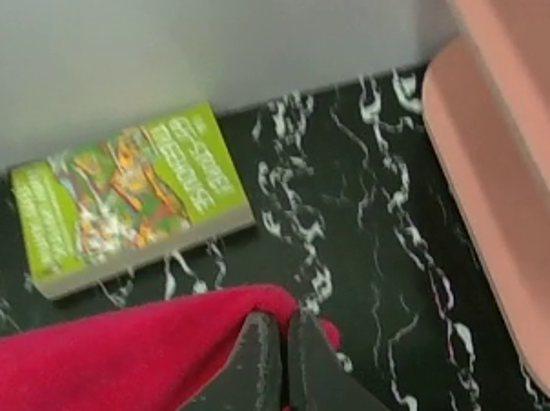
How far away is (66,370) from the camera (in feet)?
0.500

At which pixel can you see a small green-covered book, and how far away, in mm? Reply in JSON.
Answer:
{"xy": [126, 191], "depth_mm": 650}

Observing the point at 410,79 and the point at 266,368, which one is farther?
the point at 410,79

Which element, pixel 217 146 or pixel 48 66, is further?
pixel 217 146

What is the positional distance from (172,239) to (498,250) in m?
0.275

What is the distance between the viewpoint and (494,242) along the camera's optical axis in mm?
575

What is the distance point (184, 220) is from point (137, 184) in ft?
0.206

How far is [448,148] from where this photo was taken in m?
0.627

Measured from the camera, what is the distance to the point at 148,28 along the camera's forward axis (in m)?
0.598

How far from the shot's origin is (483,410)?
53.8 centimetres

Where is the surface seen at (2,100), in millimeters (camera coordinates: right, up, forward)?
(-239, 91, 634)

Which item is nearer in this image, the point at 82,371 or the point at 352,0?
the point at 82,371

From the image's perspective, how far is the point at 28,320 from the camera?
628 millimetres

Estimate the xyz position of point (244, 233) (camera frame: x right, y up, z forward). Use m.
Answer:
(-0.027, -0.026, 0.642)

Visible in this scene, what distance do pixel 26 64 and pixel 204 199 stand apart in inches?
7.32

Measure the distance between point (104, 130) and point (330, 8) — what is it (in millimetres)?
245

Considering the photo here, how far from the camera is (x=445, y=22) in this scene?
2.198ft

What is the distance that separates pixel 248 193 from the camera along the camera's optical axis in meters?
0.663
